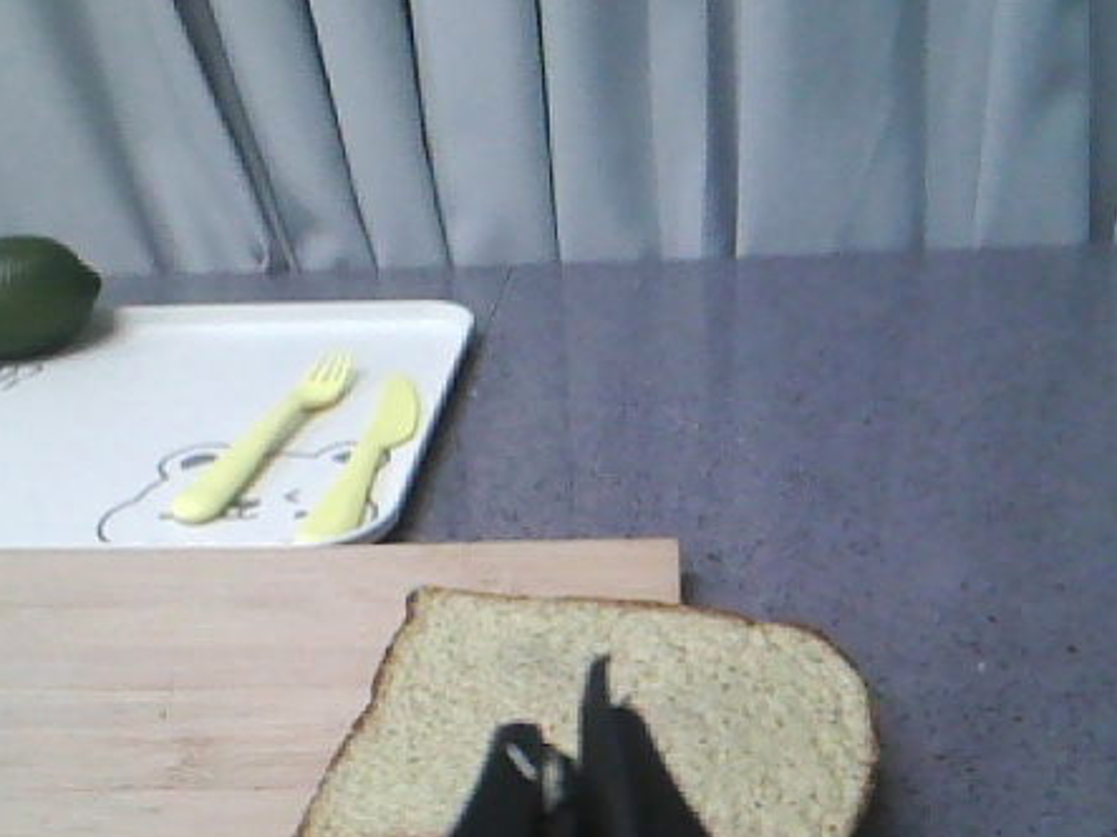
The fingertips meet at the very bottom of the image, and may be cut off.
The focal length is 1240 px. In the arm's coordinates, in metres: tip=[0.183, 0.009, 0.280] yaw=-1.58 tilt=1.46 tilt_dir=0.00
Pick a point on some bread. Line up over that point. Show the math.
Bread: at (724, 739)
Spot straight below the gripper: below the image
Gap right in the image ≈ 0.031 m
Gap up in the image ≈ 0.173 m
Image right, in the arm's axes = (cos(yaw), sin(yaw)) = (cos(-1.58), sin(-1.58)) = (-0.009, -1.000)
Image up, in the arm's axes = (-sin(yaw), cos(yaw)) = (1.000, -0.009)
Move = gap right × image right + gap up × image up = 0.031 × (-0.009, -1.000) + 0.173 × (1.000, -0.009) = (0.173, -0.033) m
Target = tip + move = (0.183, 0.009) + (0.173, -0.033) = (0.356, -0.024) m
Length of the move = √(0.173² + (-0.033)²) = 0.176 m
Already lined up (within 0.02 m)? 0.176 ≥ 0.02, so no
